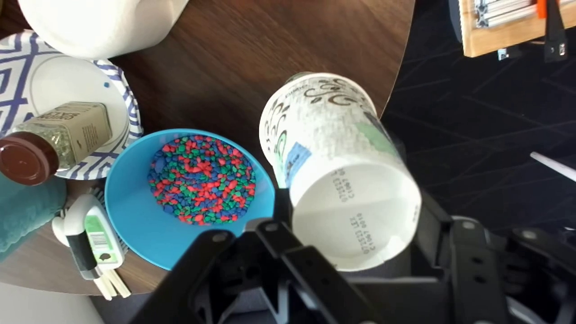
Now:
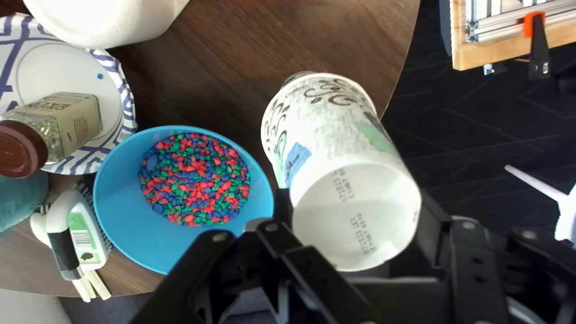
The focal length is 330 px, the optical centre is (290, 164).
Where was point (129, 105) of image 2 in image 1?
[134, 111]
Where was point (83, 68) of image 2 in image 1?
[90, 78]
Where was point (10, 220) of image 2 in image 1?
[31, 225]
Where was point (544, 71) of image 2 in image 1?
[561, 53]
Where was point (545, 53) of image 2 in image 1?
[561, 34]
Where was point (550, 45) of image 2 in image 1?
[566, 25]
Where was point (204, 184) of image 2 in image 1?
[211, 184]
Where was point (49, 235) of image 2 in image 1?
[67, 237]
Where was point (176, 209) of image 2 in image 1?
[185, 210]
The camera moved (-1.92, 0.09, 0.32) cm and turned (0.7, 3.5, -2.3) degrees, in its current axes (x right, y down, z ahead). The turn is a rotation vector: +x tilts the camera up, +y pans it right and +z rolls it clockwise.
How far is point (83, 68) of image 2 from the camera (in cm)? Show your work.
Same point in image 1: (90, 78)
Lens distortion: small
Without the rotation = (90, 78) rotated by (-0.7, -3.5, 2.3) degrees = (66, 70)
Disparity in x = 66 - 83 = -17 px
Pixels from centre = 66 - 290 = -224 px
Depth = (focal length * move right - pixels from centre * move ahead) / disparity = (330 * (-1.92) - (-224) * 0.32) / (-17) = (-633.6 - (-71.68)) / (-17) = -561.92 / (-17) = 33.1 cm
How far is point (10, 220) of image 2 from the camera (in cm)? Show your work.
Same point in image 1: (31, 225)
Lens distortion: small
Without the rotation = (31, 225) rotated by (-0.7, -3.5, 2.3) degrees = (-6, 221)
Disparity in x = -6 - 10 = -16 px
Pixels from centre = -6 - 290 = -296 px
Depth = (focal length * move right - pixels from centre * move ahead) / disparity = (330 * (-1.92) - (-296) * 0.32) / (-16) = (-633.6 - (-94.72)) / (-16) = -538.88 / (-16) = 33.7 cm
